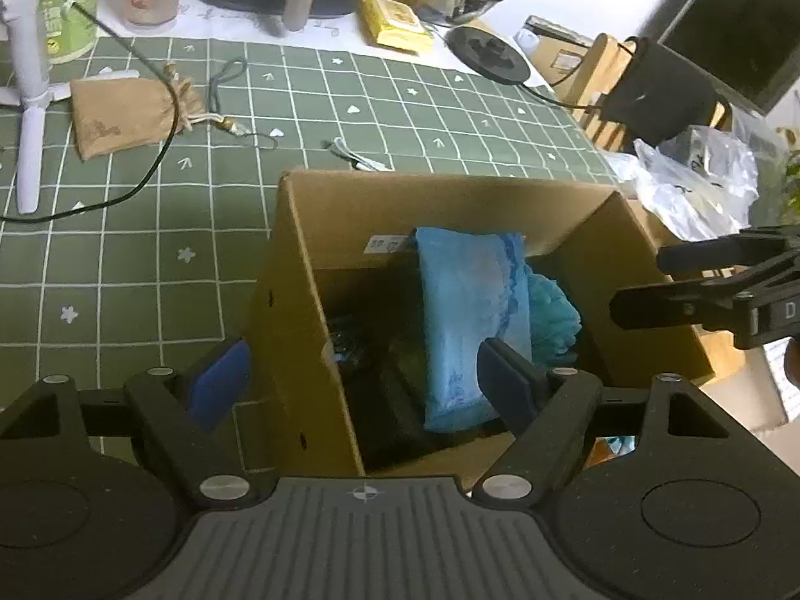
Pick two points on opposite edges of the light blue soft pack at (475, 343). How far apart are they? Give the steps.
True span: about 12.0 cm
Endpoints: (470, 234), (479, 423)
Span in the image = sqrt((479 - 470)^2 + (423 - 234)^2) = 189 px
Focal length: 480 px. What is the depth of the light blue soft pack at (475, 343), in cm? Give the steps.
Distance = focal length * true span / span in the image = 480 * 12.0 / 189 = 30.5 cm
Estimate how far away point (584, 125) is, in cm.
84.6
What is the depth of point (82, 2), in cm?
40.8
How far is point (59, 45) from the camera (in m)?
0.424
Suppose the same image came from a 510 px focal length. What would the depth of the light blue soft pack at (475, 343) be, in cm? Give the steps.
Distance = focal length * true span / span in the image = 510 * 12.0 / 189 = 32.4 cm
